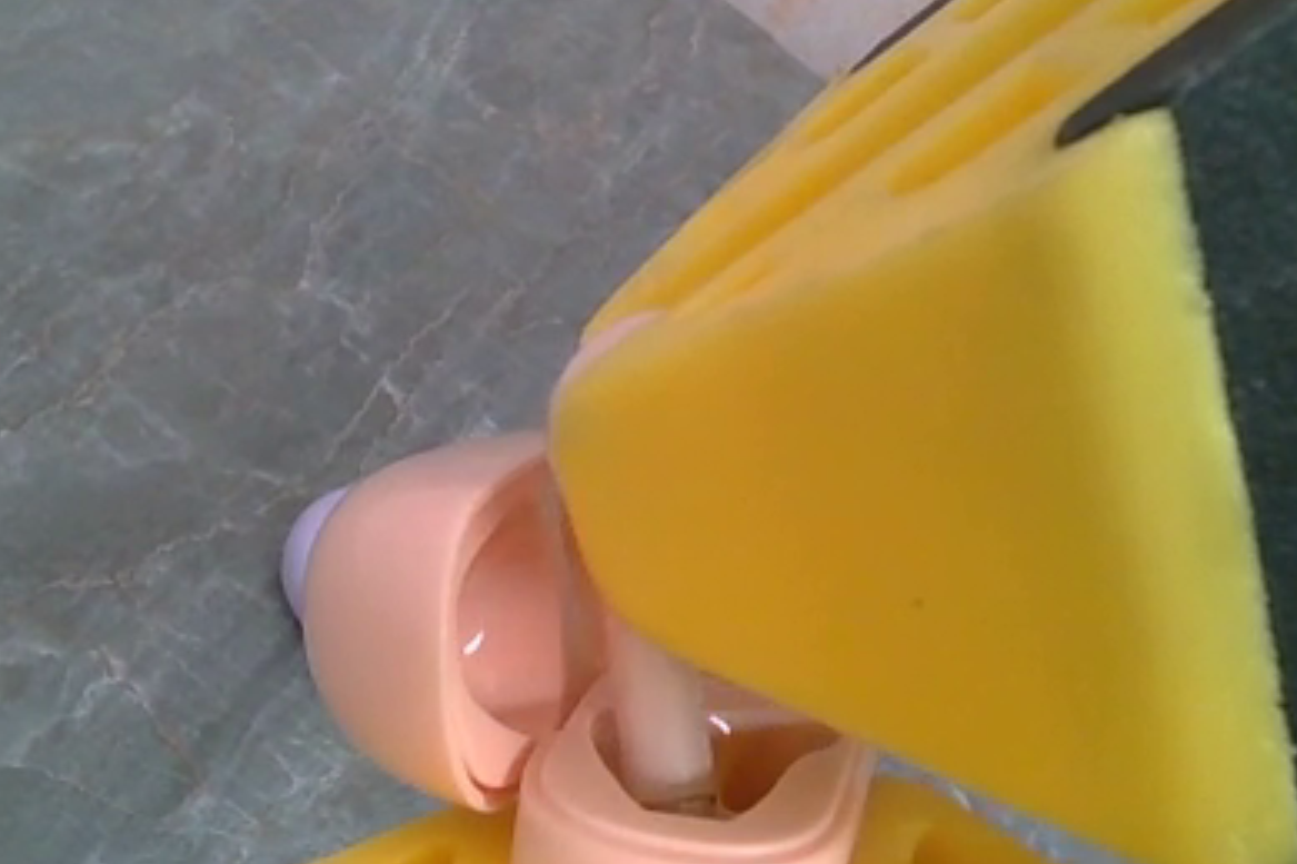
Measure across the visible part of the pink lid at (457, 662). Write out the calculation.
True size: about 2.2 cm
Edges: (402, 466), (499, 806)
Size in the image = sqrt((499 - 402)^2 + (806 - 466)^2) = 354 px
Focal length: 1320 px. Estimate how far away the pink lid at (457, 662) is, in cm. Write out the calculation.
Depth = focal length * true size / size in the image = 1320 * 2.2 / 354 = 8.2 cm
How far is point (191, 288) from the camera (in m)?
0.387
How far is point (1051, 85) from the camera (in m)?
0.063
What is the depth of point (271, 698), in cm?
30.8
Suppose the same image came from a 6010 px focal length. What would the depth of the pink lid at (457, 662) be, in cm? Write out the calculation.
Depth = focal length * true size / size in the image = 6010 * 2.2 / 354 = 37.4 cm
